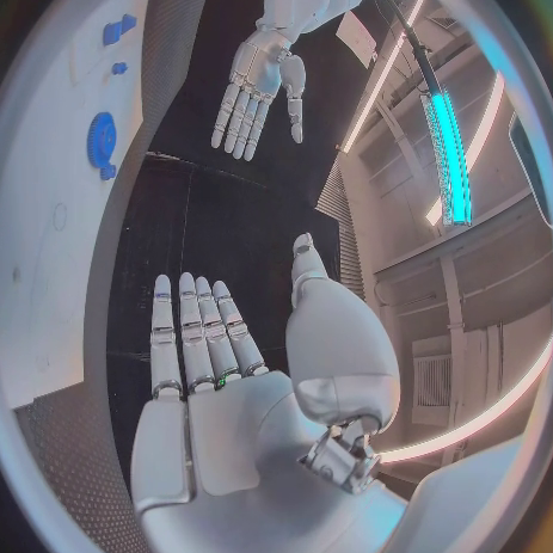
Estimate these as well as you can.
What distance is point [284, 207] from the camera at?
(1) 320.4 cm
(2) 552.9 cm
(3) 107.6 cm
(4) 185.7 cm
3
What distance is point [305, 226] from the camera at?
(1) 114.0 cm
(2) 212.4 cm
1
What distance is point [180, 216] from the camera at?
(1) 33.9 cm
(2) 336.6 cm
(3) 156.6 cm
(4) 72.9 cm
4
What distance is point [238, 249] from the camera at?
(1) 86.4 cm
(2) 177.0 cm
1
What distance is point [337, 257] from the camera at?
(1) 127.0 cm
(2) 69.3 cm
1
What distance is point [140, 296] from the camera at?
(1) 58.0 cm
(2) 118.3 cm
1
